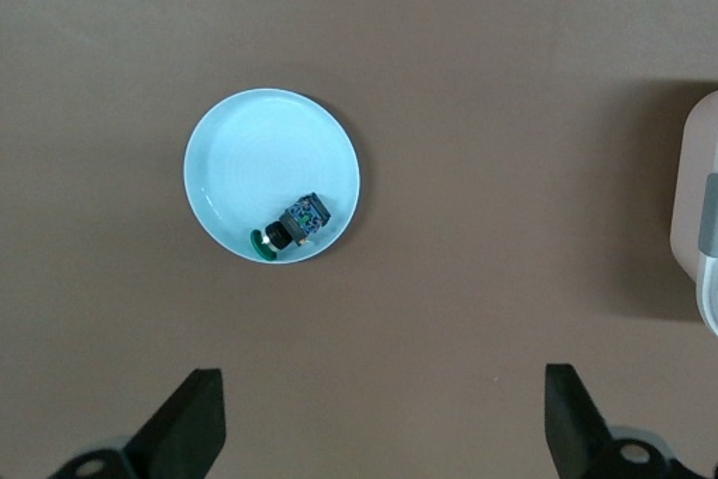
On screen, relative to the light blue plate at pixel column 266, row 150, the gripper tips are lower.
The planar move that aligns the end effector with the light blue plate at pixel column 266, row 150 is 15.4 cm to the left and 4.8 cm up.
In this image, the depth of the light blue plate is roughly 57.3 cm.
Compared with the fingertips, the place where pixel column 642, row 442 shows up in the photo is lower.
